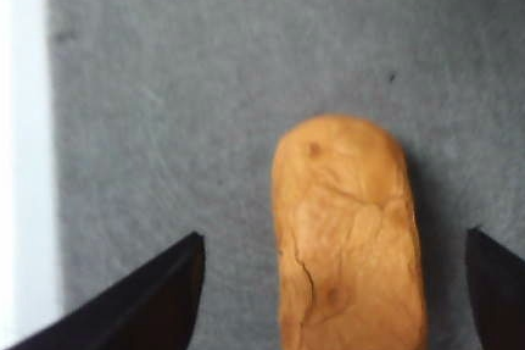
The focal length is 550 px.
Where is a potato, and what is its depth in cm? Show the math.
Location: (352, 311)
Endpoints: (279, 264), (419, 250)
Size in the image = √((419 - 279)² + (264 - 250)²) = 141 px
True size ≈ 4.3 cm
Depth = focal length · true size / size in the image = 550 · 4.3 / 141 = 16.8 cm
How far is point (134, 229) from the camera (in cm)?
21.7
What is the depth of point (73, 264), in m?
0.214
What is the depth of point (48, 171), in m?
0.225
